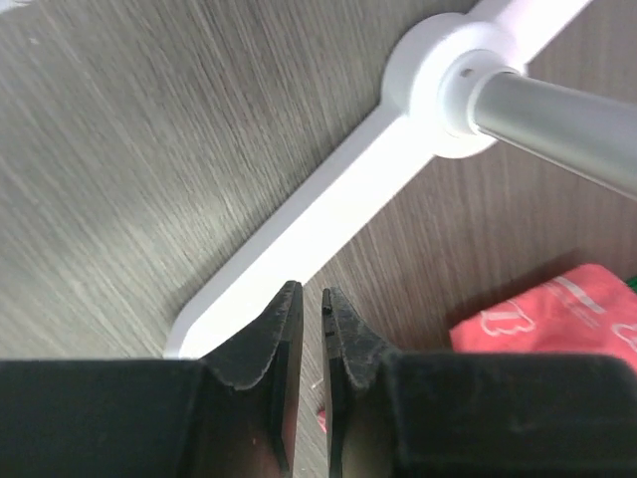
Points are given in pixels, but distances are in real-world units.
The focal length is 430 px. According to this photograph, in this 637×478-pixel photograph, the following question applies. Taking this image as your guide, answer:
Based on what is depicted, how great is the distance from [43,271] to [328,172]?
5.23 inches

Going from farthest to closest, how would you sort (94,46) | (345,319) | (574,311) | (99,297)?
(574,311), (99,297), (94,46), (345,319)

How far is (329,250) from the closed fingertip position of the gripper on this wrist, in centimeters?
6.3

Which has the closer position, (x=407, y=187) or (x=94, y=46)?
(x=94, y=46)

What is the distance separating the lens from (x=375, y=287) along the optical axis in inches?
10.09

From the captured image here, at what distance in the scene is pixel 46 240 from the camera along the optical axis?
0.18 meters

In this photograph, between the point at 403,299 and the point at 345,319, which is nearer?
the point at 345,319

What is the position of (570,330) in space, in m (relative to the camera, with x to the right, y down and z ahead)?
(0.151, 0.055, 0.256)

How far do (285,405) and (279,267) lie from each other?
12.3cm

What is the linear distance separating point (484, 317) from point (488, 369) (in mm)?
271

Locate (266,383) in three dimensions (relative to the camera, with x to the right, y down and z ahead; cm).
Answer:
(-0.8, 2.2, 6.5)

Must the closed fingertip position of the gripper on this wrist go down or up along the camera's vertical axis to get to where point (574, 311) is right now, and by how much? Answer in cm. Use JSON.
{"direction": "down", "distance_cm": 2.6}

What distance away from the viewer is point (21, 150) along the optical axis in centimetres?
16.0

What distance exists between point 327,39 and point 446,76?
2.00 inches

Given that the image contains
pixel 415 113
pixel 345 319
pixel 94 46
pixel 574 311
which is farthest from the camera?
pixel 574 311

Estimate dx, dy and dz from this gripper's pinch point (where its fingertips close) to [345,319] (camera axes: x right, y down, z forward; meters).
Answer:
(0.010, 0.001, -0.042)

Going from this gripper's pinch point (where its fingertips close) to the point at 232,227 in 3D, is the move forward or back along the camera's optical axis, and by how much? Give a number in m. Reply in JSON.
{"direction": "forward", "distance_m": 0.056}

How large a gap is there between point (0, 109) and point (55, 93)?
1.9 centimetres

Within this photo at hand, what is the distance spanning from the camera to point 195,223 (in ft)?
0.65

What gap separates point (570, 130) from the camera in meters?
0.13

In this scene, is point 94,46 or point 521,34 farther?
point 521,34

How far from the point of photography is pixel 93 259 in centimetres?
19.0

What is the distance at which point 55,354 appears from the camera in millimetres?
207

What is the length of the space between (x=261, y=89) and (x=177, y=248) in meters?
0.08

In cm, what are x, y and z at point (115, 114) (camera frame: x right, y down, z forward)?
(-7.8, -4.8, 16.5)

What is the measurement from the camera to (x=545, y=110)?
0.14 metres

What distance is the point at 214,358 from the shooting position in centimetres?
8.2
